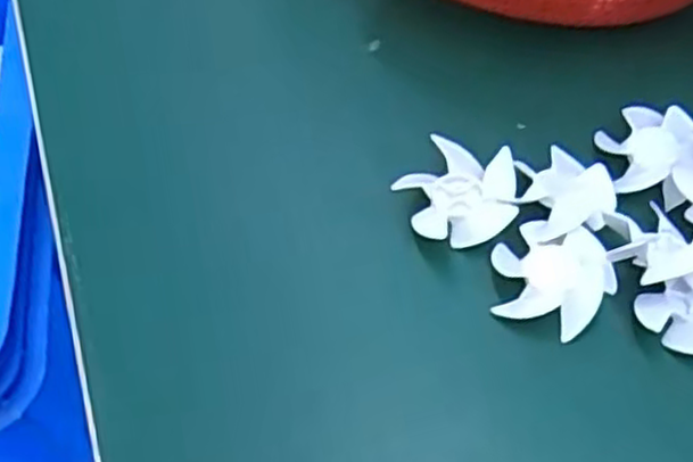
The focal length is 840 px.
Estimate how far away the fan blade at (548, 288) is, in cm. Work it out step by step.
Edge pixels: (492, 266), (613, 266)
Real size ≈ 4.0 cm
Size in pixels = 613 - 492 = 121 px
Depth = focal length · real size / size in pixels = 840 · 4.0 / 121 = 27.8 cm
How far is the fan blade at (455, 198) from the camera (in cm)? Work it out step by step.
Edge pixels: (391, 188), (517, 188)
Real size ≈ 4.4 cm
Size in pixels = 517 - 391 = 126 px
Depth = focal length · real size / size in pixels = 840 · 4.4 / 126 = 29.3 cm
